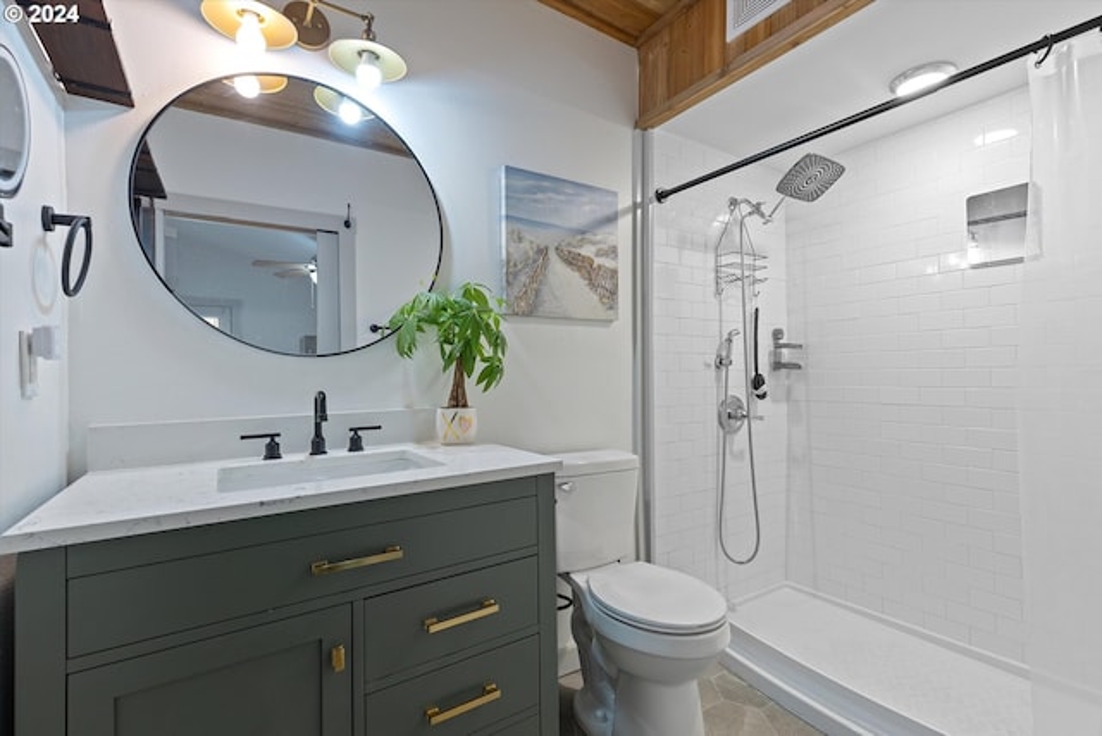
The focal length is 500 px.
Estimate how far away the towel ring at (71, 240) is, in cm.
109.3
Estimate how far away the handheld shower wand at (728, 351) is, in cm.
247.3
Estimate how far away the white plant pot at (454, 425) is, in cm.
163.4
